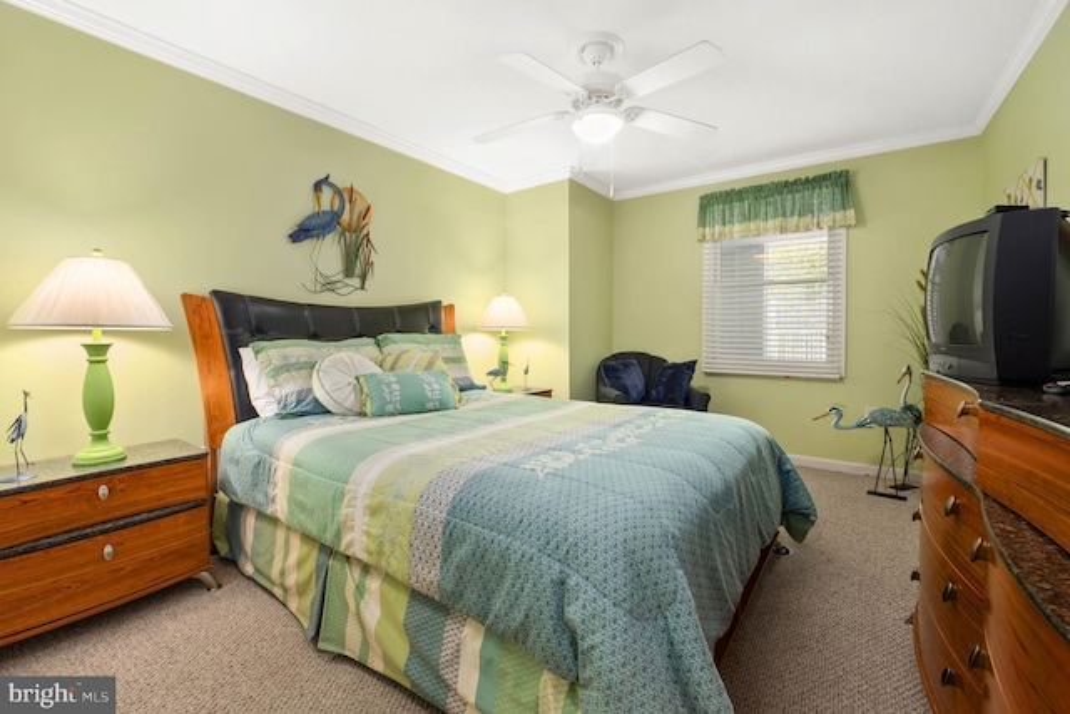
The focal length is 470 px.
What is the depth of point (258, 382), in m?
2.477
